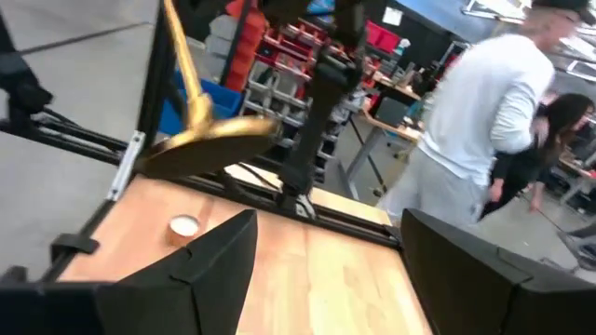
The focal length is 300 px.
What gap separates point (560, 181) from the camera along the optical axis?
5.320 meters

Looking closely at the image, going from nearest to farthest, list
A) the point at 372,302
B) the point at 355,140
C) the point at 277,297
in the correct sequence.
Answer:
1. the point at 277,297
2. the point at 372,302
3. the point at 355,140

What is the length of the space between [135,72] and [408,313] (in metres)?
3.204

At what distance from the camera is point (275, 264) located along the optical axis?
0.644m

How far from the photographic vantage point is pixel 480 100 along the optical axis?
112.5 centimetres

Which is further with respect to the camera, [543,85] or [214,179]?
[543,85]

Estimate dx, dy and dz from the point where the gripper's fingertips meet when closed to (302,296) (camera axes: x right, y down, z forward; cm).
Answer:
(-0.5, 23.7, 49.6)

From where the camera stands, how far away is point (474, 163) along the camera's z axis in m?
1.211

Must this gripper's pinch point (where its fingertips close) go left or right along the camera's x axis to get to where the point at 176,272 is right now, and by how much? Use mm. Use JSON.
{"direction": "left", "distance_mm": 36}

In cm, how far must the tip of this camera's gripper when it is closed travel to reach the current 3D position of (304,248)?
63.5

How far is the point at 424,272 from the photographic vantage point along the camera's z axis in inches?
3.52

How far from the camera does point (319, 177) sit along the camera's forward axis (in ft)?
8.627

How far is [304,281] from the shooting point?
0.639 meters

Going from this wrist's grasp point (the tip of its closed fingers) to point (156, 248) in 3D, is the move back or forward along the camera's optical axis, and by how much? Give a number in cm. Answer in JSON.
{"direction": "forward", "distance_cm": 44.5}

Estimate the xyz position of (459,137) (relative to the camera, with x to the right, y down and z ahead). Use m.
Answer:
(0.642, -0.129, 1.203)

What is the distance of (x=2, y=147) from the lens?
160.8 cm

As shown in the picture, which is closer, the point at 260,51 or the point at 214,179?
the point at 214,179

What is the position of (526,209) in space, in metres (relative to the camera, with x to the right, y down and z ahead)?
(3.515, 0.626, 4.618)

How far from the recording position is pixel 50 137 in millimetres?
647

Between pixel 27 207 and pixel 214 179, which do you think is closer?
pixel 214 179

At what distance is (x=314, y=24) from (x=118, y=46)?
2.445m

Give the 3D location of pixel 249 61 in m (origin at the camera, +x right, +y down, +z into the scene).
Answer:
(-0.424, -0.907, 2.535)

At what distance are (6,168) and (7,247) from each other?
520 mm

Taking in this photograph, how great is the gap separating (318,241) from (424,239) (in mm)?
693

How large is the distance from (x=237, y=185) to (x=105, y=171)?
1437mm

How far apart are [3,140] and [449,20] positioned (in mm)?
5449

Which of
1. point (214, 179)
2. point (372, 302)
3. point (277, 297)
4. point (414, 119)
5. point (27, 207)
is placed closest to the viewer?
point (277, 297)
